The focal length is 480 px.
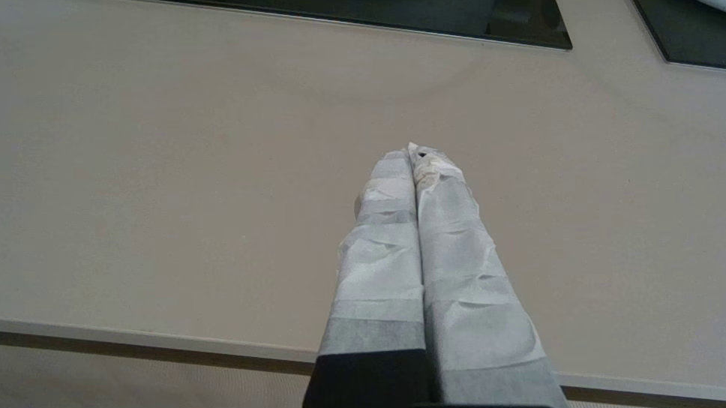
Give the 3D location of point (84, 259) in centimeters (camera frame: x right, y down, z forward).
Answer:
(-15.1, 3.0, 26.6)

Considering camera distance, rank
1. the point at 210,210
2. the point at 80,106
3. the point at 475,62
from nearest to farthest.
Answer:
the point at 210,210
the point at 80,106
the point at 475,62

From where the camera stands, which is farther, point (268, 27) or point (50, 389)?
point (268, 27)

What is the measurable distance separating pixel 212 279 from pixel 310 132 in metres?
0.121

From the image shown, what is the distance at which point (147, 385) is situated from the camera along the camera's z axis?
0.252 m

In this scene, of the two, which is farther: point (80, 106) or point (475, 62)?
point (475, 62)

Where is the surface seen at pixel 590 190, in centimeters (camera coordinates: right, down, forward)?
(15.0, -0.9, 31.4)

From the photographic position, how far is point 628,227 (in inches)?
11.69

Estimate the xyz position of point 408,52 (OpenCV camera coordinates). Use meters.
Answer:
(0.037, -0.124, 0.389)

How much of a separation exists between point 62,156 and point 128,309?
0.123m

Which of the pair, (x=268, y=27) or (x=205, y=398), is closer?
(x=205, y=398)

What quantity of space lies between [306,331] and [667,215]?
238mm

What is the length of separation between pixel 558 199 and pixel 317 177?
15.5 centimetres

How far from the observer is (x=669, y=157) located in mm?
336

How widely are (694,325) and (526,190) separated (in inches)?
4.66

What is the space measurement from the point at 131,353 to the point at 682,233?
0.324 meters

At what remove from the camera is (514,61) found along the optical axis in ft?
1.281

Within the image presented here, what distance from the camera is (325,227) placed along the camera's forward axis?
0.940ft

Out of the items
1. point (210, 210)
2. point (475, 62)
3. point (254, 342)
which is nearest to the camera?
point (254, 342)

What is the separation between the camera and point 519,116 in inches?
13.83

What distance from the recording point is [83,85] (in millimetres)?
345

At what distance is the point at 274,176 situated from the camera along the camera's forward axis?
0.307 meters

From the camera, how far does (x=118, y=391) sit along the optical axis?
254 millimetres
